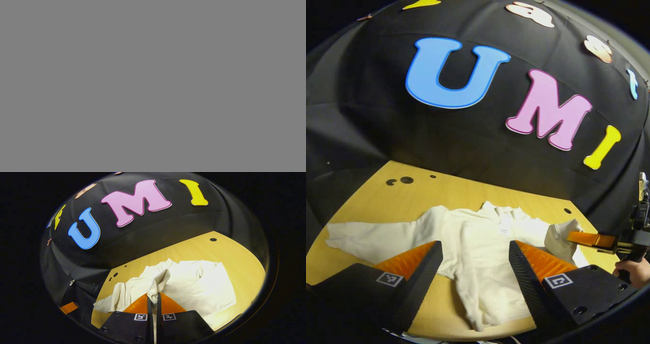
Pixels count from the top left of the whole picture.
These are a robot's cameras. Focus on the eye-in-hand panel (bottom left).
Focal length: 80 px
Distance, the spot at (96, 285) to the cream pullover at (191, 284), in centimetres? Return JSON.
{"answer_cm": 95}

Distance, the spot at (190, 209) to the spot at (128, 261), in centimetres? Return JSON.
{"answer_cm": 69}

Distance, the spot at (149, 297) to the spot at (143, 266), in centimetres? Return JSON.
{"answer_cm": 43}

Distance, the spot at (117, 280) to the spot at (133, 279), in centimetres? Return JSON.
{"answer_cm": 19}

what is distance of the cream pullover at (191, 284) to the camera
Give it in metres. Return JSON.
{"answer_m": 0.26}

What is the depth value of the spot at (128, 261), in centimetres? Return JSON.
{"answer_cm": 67}

